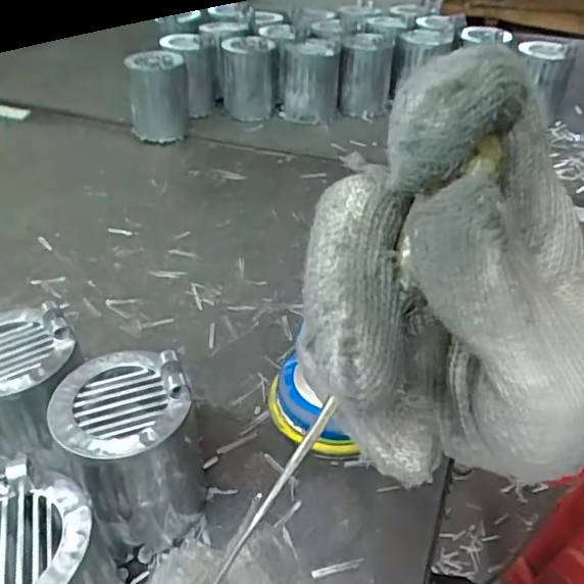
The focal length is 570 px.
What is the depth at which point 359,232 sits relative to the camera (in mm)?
143

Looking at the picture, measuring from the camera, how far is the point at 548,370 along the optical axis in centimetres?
14.8

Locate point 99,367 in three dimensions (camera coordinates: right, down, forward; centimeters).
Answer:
(-13.0, 5.1, 38.3)

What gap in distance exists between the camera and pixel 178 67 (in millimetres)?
873

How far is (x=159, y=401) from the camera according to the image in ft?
1.190

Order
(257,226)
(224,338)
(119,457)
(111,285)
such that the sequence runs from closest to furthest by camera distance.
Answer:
(119,457) → (224,338) → (111,285) → (257,226)

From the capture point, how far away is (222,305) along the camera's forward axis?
61.1 centimetres

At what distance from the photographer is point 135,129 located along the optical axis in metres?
0.949

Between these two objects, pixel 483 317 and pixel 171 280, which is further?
pixel 171 280

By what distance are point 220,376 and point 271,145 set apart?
1.601ft

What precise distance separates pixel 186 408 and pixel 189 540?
112 mm

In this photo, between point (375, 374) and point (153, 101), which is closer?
point (375, 374)

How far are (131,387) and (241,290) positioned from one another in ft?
0.867

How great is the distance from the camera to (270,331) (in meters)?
0.577

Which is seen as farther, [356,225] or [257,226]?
[257,226]

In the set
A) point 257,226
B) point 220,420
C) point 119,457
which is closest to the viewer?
point 119,457

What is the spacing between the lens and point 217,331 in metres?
0.577

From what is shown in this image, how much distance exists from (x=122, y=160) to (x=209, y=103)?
23.5cm

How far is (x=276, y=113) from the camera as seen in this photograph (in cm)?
100.9

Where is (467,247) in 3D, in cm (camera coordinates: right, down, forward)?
(3.8, -1.0, 12.2)

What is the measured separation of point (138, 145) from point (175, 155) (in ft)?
0.248

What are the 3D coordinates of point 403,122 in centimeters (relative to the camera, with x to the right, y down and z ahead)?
(2.7, -4.0, 13.5)

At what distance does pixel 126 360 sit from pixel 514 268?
0.308m
